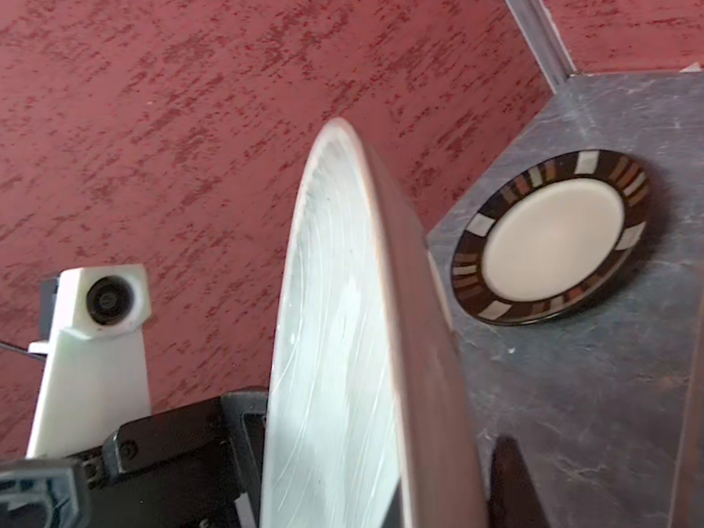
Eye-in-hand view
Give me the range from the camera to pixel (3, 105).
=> I'd say 57.2 centimeters.
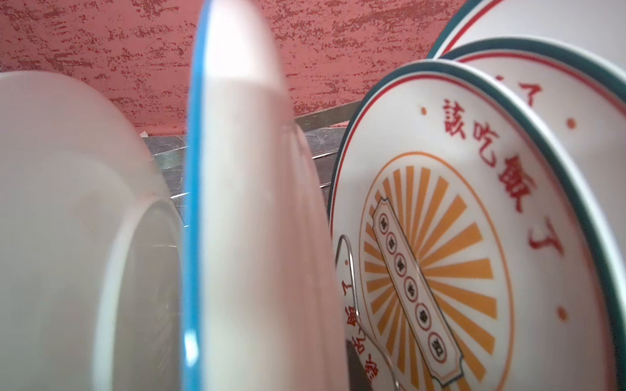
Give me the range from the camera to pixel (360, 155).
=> I'd say 17.8 centimeters.
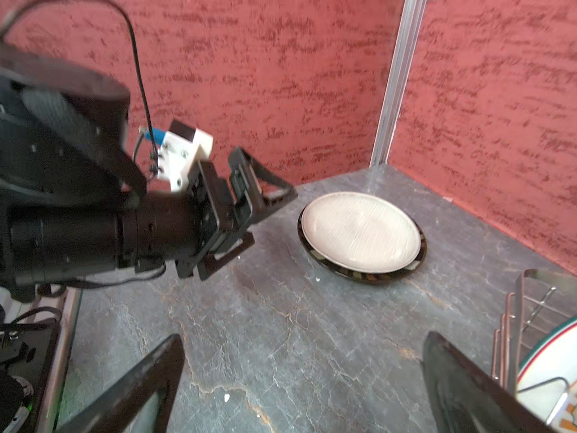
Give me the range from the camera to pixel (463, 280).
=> I'd say 37.9 centimeters.
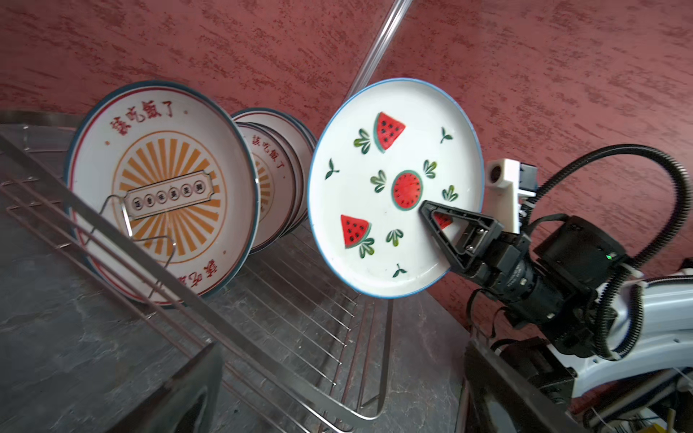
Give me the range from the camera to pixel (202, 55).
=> I'd say 49.0 centimeters.
